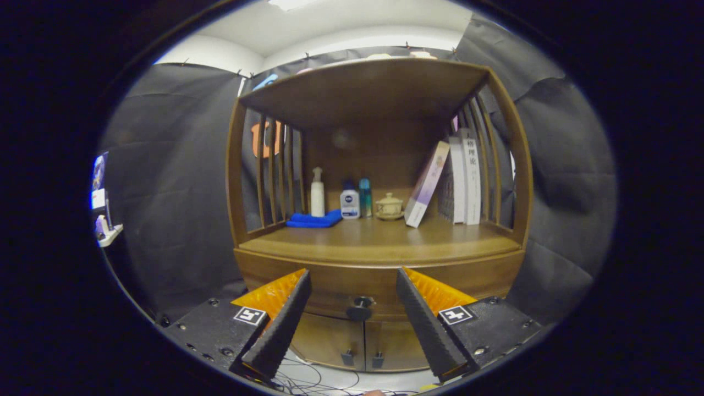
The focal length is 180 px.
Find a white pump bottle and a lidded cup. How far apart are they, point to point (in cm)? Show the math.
White pump bottle: at (317, 195), depth ≈ 55.8 cm
Lidded cup: at (389, 207), depth ≈ 48.9 cm
Offset across the image ≈ 21.9 cm
Depth offset = 55.8 − 48.9 = 6.9 cm
Total distance = √(offset across the image² + depth offset²) = √(21.9² + 6.9²) = 23.0 cm
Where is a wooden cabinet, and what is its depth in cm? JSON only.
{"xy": [380, 264], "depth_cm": 23.5}
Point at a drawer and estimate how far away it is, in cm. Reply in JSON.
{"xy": [363, 286], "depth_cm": 22.7}
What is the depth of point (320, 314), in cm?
24.6
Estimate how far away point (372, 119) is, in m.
0.506
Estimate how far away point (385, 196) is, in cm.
56.5
